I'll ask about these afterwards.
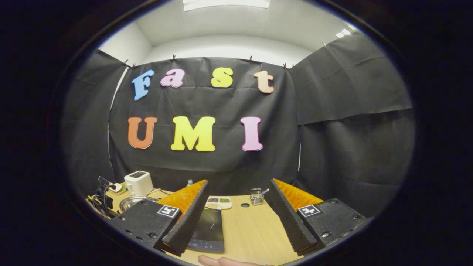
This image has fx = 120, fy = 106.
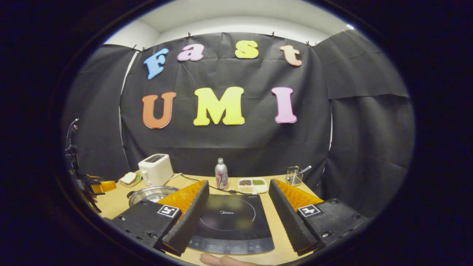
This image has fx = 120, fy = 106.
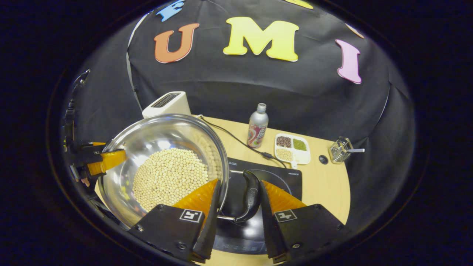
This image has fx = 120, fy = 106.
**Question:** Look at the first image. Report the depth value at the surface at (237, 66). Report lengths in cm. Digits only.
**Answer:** 94.3

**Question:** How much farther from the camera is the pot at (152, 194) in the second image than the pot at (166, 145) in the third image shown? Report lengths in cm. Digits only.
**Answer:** 17.4

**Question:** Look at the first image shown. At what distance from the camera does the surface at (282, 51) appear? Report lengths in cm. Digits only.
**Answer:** 141.3

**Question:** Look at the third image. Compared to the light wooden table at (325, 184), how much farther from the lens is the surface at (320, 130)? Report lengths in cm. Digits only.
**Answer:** 28.2

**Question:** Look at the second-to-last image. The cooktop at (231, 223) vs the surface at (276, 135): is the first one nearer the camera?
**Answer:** Yes

